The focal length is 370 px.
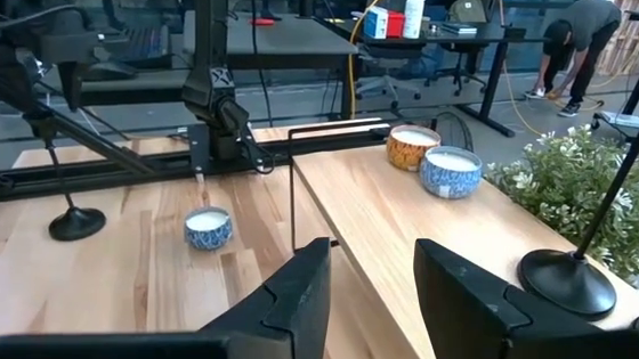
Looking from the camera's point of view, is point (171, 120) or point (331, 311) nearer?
point (331, 311)

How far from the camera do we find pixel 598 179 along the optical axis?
12.79 inches

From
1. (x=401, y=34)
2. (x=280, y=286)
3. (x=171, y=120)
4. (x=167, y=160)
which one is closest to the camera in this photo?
(x=280, y=286)

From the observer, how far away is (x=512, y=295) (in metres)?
0.067

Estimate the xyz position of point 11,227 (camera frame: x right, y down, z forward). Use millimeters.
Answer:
(-438, 69, 552)

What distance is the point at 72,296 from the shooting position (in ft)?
1.459

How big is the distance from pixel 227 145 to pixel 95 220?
0.238 metres

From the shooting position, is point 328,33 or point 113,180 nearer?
point 113,180

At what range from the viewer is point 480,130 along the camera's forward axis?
3.083 meters

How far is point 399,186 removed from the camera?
39.7cm

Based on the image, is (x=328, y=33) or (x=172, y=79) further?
(x=328, y=33)

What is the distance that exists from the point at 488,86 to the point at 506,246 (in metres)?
3.257

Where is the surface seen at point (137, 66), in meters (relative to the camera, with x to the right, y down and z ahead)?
(-0.481, -0.299, 1.018)

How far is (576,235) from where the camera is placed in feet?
1.068

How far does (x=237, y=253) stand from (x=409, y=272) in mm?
293

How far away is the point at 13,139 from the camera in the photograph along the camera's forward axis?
2.781 m

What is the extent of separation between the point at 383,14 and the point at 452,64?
2.038 metres

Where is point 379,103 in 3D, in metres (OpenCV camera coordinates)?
(0.575, -0.725, 3.507)

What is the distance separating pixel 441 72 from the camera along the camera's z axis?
393.3cm

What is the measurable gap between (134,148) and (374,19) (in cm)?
189.7

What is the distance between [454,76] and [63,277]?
4052 millimetres

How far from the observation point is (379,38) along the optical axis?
2237 millimetres

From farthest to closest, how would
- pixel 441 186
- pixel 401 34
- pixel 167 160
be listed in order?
1. pixel 401 34
2. pixel 167 160
3. pixel 441 186
